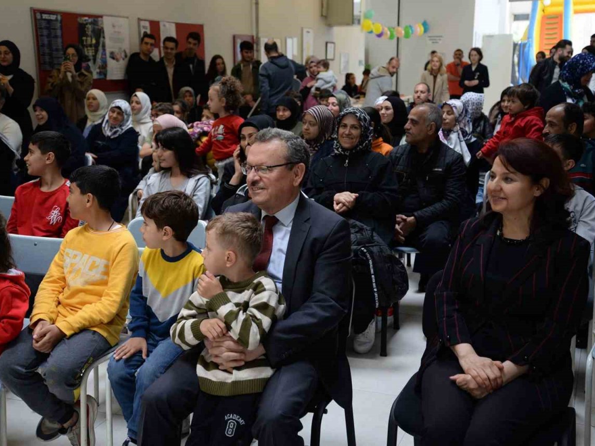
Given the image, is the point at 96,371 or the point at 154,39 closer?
the point at 96,371

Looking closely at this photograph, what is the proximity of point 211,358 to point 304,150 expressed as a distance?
2.68ft

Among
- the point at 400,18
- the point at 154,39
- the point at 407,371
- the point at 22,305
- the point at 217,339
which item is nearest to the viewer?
the point at 217,339

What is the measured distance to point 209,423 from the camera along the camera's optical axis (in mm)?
2140

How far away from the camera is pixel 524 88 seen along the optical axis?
5220 millimetres

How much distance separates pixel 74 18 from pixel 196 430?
21.1 feet

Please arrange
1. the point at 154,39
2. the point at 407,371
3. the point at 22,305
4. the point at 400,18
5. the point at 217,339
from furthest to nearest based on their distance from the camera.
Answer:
1. the point at 400,18
2. the point at 154,39
3. the point at 407,371
4. the point at 22,305
5. the point at 217,339

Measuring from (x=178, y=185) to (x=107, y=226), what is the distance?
131 centimetres

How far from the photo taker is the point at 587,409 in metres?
2.46

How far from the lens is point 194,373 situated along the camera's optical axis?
223 centimetres

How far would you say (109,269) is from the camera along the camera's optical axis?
259 centimetres

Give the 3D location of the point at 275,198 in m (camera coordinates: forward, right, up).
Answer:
(2.33, -0.08, 0.09)

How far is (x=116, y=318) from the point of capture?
2.63 meters

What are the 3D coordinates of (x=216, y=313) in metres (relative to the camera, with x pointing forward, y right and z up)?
(2.15, -0.26, -0.30)

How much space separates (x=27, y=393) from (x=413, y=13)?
1421 cm

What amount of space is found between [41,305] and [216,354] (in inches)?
34.7

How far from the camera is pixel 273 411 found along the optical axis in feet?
6.66

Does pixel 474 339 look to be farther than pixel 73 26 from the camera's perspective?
No

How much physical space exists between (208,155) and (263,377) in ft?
11.5

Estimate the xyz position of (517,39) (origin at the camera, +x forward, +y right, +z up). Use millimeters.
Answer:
(18777, 6241, 5196)

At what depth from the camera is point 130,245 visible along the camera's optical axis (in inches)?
103

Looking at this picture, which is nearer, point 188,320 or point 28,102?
point 188,320

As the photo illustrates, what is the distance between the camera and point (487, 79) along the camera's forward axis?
11.5 meters
